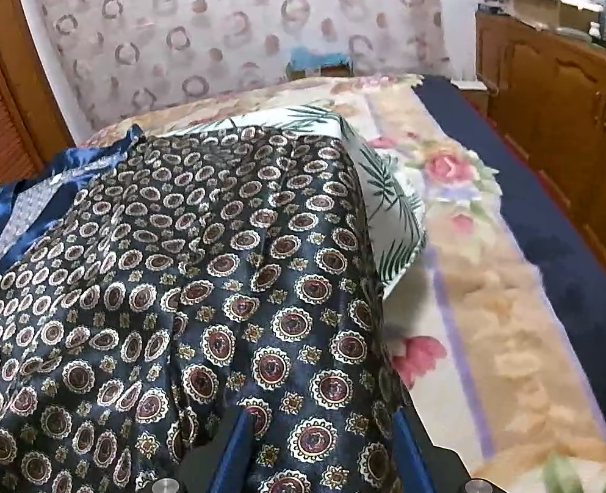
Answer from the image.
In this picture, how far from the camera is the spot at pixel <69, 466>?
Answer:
110mm from the camera.
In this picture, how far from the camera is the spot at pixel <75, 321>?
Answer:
160mm from the camera.
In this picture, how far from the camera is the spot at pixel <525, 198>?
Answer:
579mm from the camera.
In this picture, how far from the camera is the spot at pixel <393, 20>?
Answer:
1659mm from the camera.
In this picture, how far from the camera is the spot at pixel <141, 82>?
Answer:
1855mm from the camera.
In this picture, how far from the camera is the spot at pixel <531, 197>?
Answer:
582mm from the camera.
